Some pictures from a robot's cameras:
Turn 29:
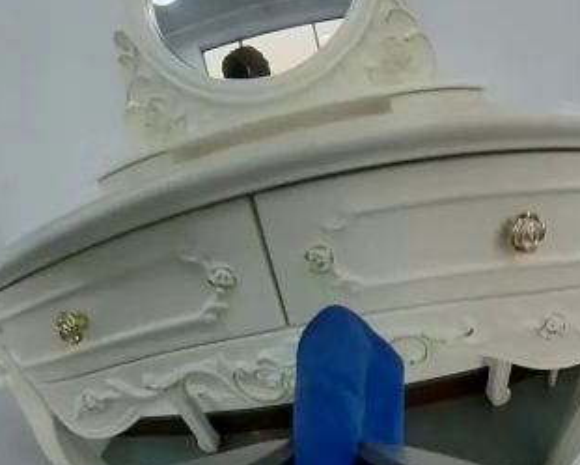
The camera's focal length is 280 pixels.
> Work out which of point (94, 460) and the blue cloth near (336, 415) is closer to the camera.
That would be the blue cloth near (336, 415).
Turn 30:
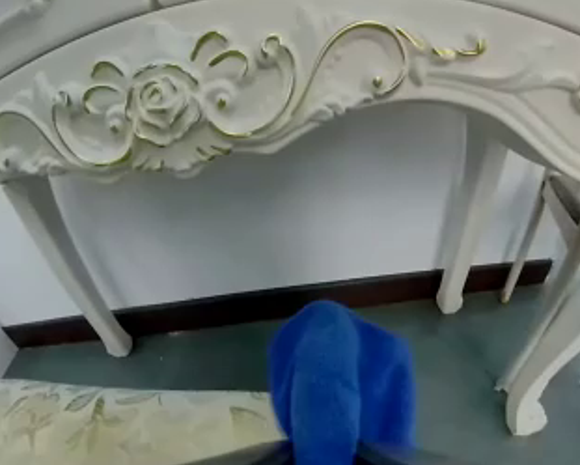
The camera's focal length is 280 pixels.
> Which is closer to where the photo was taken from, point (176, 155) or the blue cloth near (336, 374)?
The blue cloth near (336, 374), I think.
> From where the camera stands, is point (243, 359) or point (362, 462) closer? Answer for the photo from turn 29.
The closer one is point (362, 462).
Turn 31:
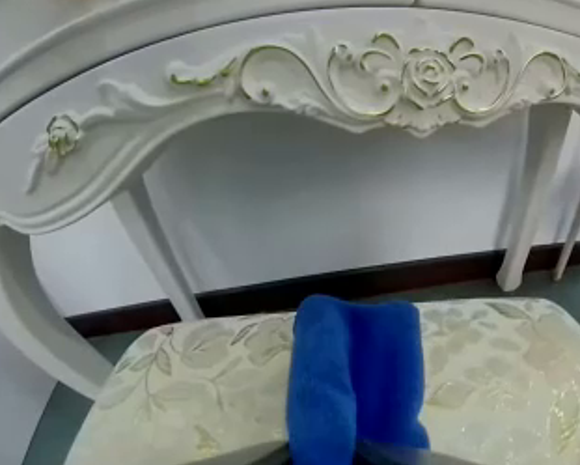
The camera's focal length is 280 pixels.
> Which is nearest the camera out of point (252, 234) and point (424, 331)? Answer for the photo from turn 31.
It's point (424, 331).
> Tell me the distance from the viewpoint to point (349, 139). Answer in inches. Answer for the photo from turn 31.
23.9 inches from the camera.
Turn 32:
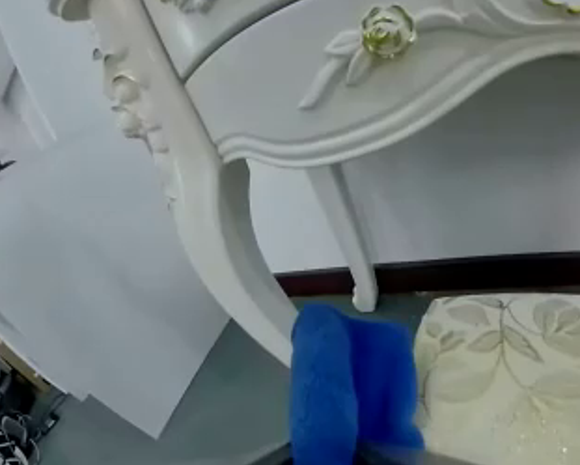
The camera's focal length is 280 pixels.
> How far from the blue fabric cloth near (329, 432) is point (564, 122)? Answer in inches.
Around 25.9 inches, point to point.
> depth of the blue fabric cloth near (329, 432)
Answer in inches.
Estimated at 3.2 inches.
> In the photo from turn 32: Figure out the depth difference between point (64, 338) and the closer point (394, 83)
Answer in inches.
My estimate is 15.5 inches.
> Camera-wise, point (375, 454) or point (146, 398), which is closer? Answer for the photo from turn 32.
Closer: point (375, 454)
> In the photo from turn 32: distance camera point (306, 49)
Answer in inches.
Somewhere near 5.9 inches.
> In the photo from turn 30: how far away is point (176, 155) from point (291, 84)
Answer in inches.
The distance is about 2.8 inches.
